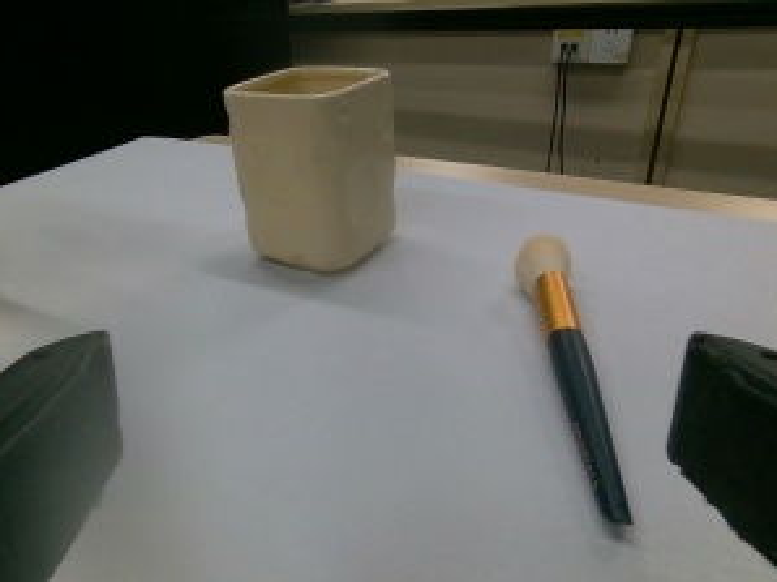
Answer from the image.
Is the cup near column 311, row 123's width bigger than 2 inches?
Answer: yes
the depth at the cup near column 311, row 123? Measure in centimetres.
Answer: 30.0 centimetres
